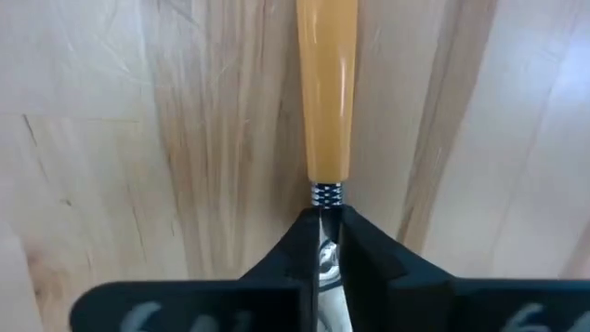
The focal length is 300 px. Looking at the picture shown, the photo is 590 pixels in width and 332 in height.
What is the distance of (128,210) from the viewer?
3.93 inches

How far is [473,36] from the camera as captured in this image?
0.089m

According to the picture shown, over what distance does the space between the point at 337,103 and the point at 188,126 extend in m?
0.046

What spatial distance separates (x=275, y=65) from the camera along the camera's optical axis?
8.8cm

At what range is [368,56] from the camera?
88mm

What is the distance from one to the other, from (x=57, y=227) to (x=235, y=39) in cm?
8.5

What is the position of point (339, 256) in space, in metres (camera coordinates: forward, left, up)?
(0.091, -0.014, -0.027)

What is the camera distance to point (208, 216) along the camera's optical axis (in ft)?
0.336

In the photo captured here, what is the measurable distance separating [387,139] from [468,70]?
3.2 cm

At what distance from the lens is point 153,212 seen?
0.330 ft

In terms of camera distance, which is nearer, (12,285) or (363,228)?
(363,228)

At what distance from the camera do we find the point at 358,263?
2.85 inches

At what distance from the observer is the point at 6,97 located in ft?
0.283

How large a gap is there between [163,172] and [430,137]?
87 mm

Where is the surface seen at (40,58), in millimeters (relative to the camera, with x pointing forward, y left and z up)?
(84, 70, 30)

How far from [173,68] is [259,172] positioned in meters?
0.040

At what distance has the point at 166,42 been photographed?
0.085m

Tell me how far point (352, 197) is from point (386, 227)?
0.019 m

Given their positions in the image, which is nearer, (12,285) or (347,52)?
(347,52)

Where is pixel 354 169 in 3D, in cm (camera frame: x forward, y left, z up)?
(9.9, -2.0, -0.1)

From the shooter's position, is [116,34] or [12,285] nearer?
[116,34]
